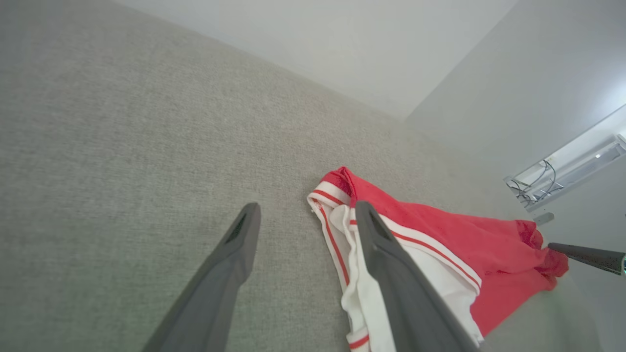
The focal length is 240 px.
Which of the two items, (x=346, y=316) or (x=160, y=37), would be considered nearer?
(x=346, y=316)

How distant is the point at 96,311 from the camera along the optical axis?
0.358 ft

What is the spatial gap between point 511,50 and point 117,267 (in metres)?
0.899

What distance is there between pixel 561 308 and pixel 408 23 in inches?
24.07

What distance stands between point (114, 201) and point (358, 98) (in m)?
0.634

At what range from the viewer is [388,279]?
0.236ft

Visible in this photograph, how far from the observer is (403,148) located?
370 mm

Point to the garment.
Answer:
[440, 234]

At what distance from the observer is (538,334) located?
11.30 inches

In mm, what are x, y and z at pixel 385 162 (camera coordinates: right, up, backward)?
(95, 8, -314)

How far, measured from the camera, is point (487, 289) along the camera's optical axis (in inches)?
10.55

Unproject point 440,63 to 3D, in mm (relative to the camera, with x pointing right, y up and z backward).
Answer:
(341, 281, -634)

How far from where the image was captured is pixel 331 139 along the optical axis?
0.929 ft

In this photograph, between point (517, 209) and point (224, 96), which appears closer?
point (224, 96)

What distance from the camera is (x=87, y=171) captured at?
0.464 ft

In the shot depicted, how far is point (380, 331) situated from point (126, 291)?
0.487 ft

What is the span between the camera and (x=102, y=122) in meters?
0.164
